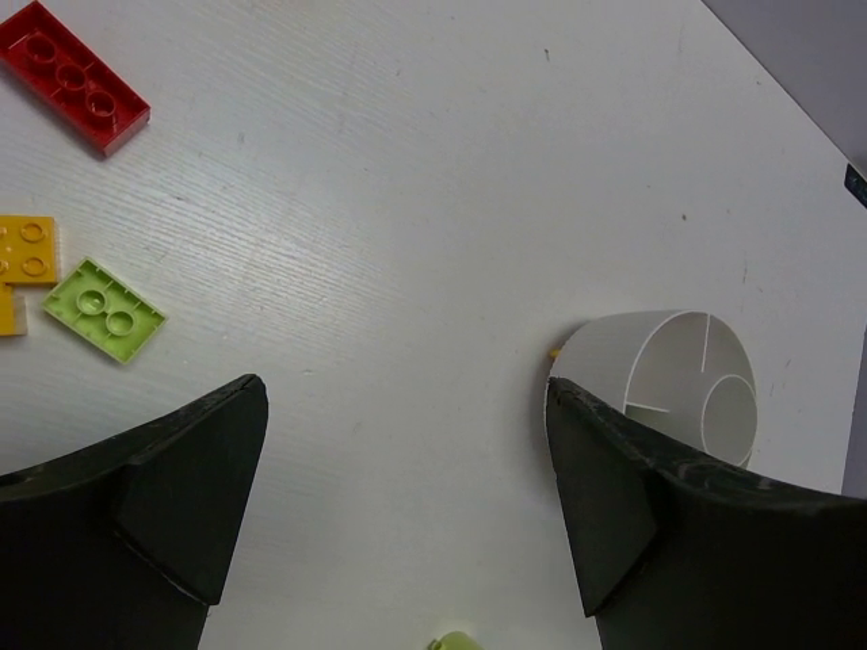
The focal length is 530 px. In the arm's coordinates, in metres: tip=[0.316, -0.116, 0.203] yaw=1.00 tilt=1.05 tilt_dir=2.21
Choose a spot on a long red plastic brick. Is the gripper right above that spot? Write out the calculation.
Long red plastic brick: pixel (41, 50)
Spot straight below the gripper: (247, 375)
Offset right in the image ≈ -0.104 m
Offset up in the image ≈ 0.157 m
Image right, in the arm's axes = (cos(yaw), sin(yaw)) = (cos(1.00), sin(1.00)) = (0.540, 0.841)
Image up, in the arm's axes = (-sin(yaw), cos(yaw)) = (-0.841, 0.540)
Move = offset right × image right + offset up × image up = -0.104 × (0.540, 0.841) + 0.157 × (-0.841, 0.540) = (-0.188, -0.003) m
Goal = tip + move = (0.316, -0.116) + (-0.188, -0.003) = (0.128, -0.119) m
Distance to move = √((-0.188)² + (-0.003)²) = 0.188 m
Lined up (within 0.02 m)? 0.188 ≥ 0.02, so no
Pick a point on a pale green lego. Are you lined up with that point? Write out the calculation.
Pale green lego: pixel (91, 301)
Spot straight below the gripper: (247, 375)
Offset right in the image ≈ -0.081 m
Offset up in the image ≈ 0.039 m
Image right, in the arm's axes = (cos(yaw), sin(yaw)) = (cos(1.00), sin(1.00)) = (0.540, 0.841)
Image up, in the arm's axes = (-sin(yaw), cos(yaw)) = (-0.841, 0.540)
Move = offset right × image right + offset up × image up = -0.081 × (0.540, 0.841) + 0.039 × (-0.841, 0.540) = (-0.077, -0.047) m
Goal = tip + move = (0.316, -0.116) + (-0.077, -0.047) = (0.239, -0.163) m
Distance to move = √((-0.077)² + (-0.047)²) = 0.090 m
Lined up (within 0.02 m)? 0.090 ≥ 0.02, so no
